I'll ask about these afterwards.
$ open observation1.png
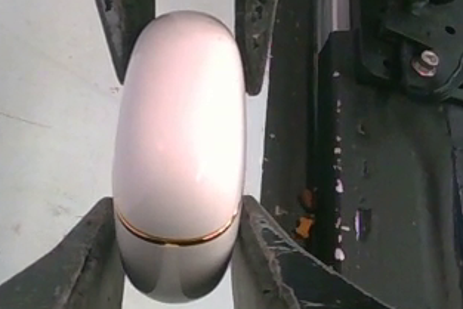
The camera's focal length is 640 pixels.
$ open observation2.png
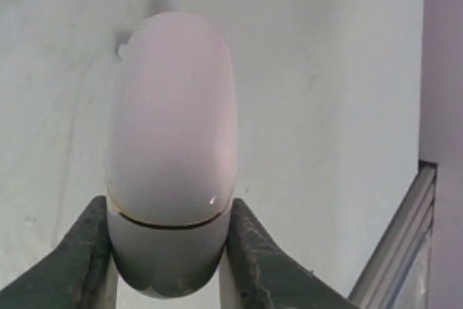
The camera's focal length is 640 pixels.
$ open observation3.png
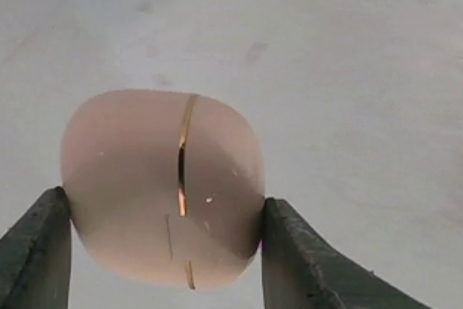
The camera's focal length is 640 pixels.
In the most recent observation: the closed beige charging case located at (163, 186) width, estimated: 42 mm
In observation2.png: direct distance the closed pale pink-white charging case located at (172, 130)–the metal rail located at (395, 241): 522 mm
